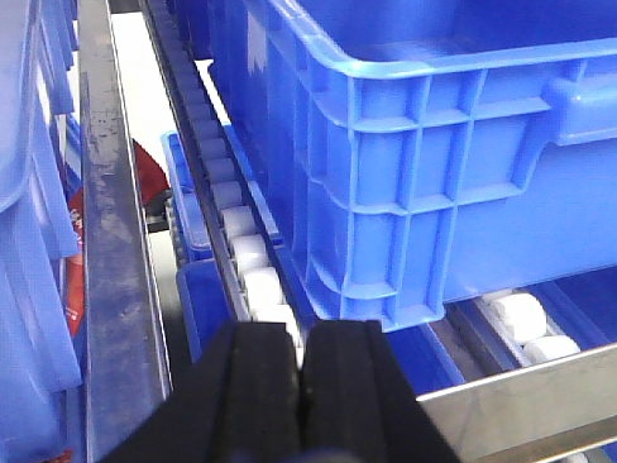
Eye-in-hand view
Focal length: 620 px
**Say how far the spot at (530, 153) is from the blue bin at (430, 98).
a: 3.1 cm
b: 6.7 cm**
b: 6.7 cm

**Distance of the spot at (530, 153) from the lens?
a: 31.0 cm
b: 57.6 cm**
a: 31.0 cm

**What is the distance between the camera and the blue bin at (430, 98)?
a: 92.2 cm
b: 41.4 cm
c: 27.7 cm
d: 61.7 cm**
c: 27.7 cm

**Checking: how far is the spot at (402, 100) from my camera right now?
a: 27.5 cm
b: 56.1 cm
c: 13.5 cm**
a: 27.5 cm

**Estimate depth: the spot at (9, 19).
a: 94.4 cm
b: 25.5 cm
c: 181.5 cm
d: 49.0 cm**
b: 25.5 cm

**Distance to the spot at (207, 129) exceeds distance to the spot at (411, 151) by how much?
a: 25.2 cm
b: 17.1 cm**
a: 25.2 cm

**The spot at (517, 396) closer than the spot at (338, 423)?
a: No
b: Yes**
a: No

**how far the spot at (411, 151) from the spot at (9, 19)
a: 12.4 cm
b: 18.5 cm**
b: 18.5 cm

